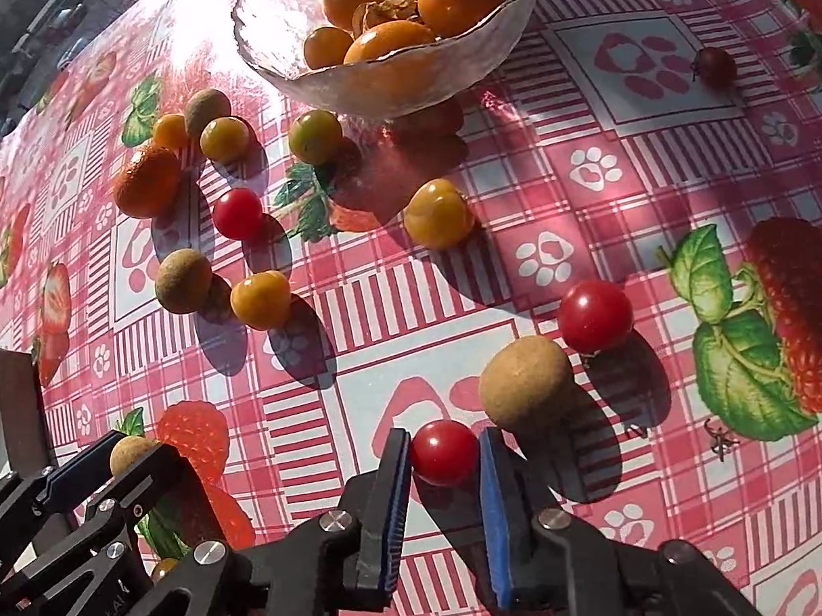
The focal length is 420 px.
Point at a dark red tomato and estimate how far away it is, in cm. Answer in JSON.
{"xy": [714, 67], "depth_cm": 11.7}
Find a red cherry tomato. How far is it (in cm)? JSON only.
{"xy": [444, 452], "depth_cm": 10.9}
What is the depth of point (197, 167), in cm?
17.4
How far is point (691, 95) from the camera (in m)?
0.130
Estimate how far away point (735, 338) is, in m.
0.116
